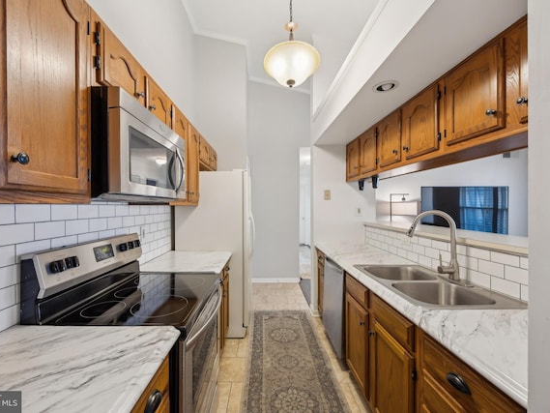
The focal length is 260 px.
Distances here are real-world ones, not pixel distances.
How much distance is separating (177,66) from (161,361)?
2.89m

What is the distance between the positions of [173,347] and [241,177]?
1.83 metres

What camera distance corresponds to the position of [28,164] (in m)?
0.64

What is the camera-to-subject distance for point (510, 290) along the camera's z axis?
1.30 m

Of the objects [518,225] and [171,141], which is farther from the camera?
[518,225]

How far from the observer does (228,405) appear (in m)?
1.73

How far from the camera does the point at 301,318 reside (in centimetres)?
307

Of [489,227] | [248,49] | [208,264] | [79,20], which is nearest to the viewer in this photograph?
[79,20]

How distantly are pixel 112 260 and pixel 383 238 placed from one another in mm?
2333

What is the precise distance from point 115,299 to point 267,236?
3.25 metres

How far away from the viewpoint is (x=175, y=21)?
8.81 feet

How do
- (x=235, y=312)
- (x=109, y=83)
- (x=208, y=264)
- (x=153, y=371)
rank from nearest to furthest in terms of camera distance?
1. (x=153, y=371)
2. (x=109, y=83)
3. (x=208, y=264)
4. (x=235, y=312)

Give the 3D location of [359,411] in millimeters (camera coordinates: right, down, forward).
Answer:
(534, 1316, 1717)

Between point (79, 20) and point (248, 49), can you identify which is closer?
point (79, 20)

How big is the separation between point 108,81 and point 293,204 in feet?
11.7

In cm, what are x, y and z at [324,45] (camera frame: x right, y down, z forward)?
(57, -190, 314)

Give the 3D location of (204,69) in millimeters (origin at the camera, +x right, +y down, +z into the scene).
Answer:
(-964, -1856, 3521)

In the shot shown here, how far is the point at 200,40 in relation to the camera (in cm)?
352

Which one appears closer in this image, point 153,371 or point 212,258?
point 153,371

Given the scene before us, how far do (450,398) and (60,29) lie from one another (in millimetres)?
1741

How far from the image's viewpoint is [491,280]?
1.41m

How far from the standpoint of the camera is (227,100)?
3546 mm

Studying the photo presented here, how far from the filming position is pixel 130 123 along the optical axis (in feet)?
3.24
